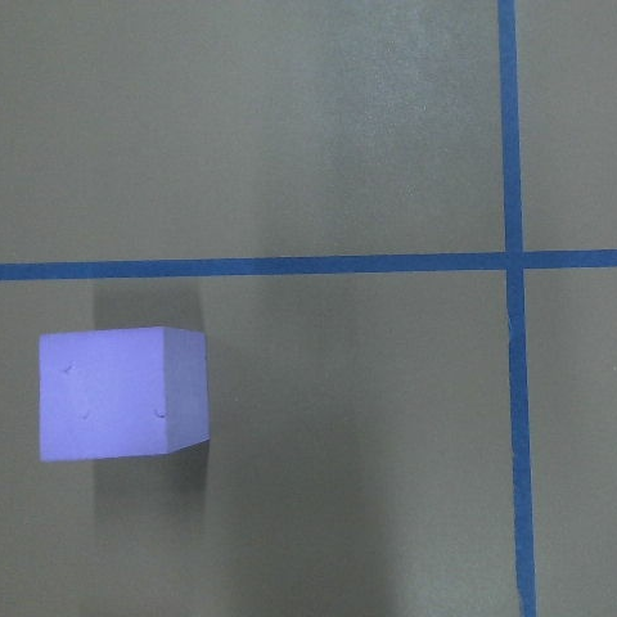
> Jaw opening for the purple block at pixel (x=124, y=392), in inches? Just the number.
3
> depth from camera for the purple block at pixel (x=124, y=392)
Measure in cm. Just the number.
29
